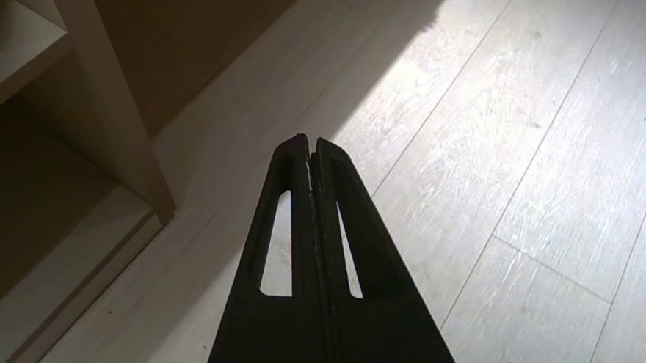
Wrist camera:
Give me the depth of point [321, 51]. ~95.5 cm.
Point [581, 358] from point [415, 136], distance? ~41.7 cm.
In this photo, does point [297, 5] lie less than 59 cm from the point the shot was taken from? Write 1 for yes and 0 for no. 0
